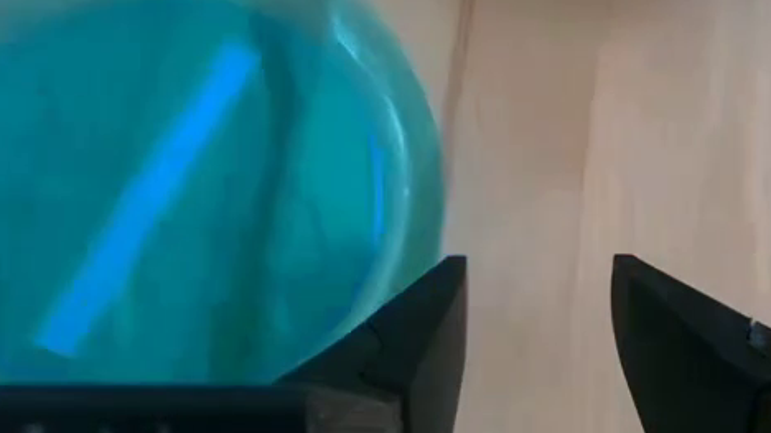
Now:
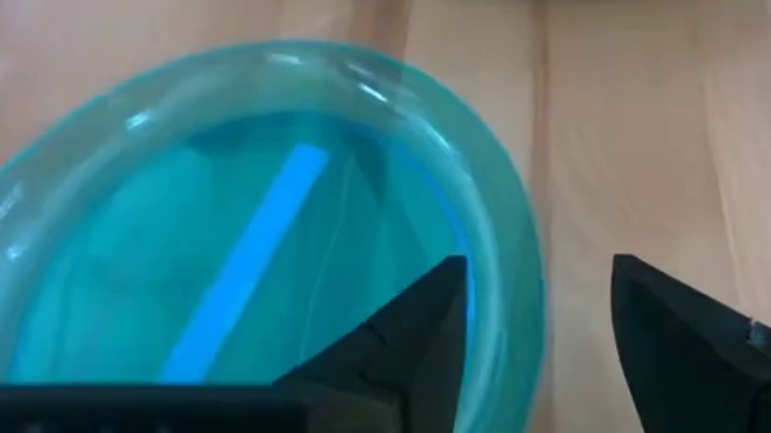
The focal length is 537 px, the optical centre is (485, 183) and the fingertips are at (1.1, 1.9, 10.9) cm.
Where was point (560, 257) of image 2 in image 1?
[455, 192]
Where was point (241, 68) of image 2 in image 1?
out of view
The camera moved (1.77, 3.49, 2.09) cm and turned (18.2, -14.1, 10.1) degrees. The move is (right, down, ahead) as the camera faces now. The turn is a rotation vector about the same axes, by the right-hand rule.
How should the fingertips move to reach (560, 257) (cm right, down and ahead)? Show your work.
Match in image 1: (455, 192)
Lens distortion: small
Without the rotation = (455, 192) rotated by (-18.2, 14.1, -10.1) degrees = (609, 365)
Disparity in y = 365 − 257 = 108 px
Pixels from centre = 365 − 183 = 182 px
Depth = (focal length × move down − pixels from centre × move ahead) / disparity = (537 × 3.49 − 182 × 2.09) / 108 = (1874.13 − 380.38) / 108 = 1493.75 / 108 = 13.8 cm
Right of the camera = (x − centre x) × depth / focal length = (560 − 485) × 13.8 / 537 = 1.9 cm
Down from the camera = (y − centre y) × depth / focal length = (257 − 183) × 13.8 / 537 = 1.9 cm
Offset = (right, down, depth) − fingertips = (1.9, 1.9, 13.8) − (1.1, 1.9, 10.9) = (0.8, 0.0, 2.9) cm
Is that point where the fingertips would close? no
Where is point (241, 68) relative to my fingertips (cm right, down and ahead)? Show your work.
Match in image 1: out of view, so can't triangulate
Depth by eye ≈ 17.0 cm
Right of the camera = (x − centre x) × depth / focal length = (241 − 485) × 17.0 / 537 = -7.7 cm
Down from the camera = (y − centre y) × depth / focal length = (68 − 183) × 17.0 / 537 = -3.6 cm
Offset = (right, down, depth) − fingertips = (-7.7, -3.6, 17.0) − (1.1, 1.9, 10.9) = (-8.8, -5.5, 6.1) cm
Is that point where the fingertips would close? no
